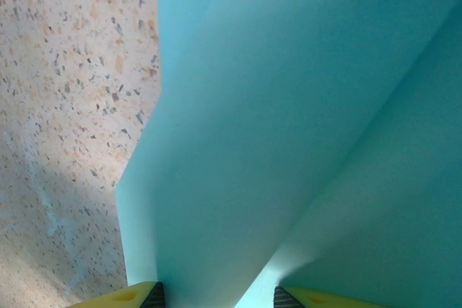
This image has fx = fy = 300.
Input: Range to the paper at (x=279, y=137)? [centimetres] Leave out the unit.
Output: 6.6
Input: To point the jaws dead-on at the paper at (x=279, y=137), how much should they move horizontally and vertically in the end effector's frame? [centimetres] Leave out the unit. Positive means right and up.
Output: (+1.2, +5.3)
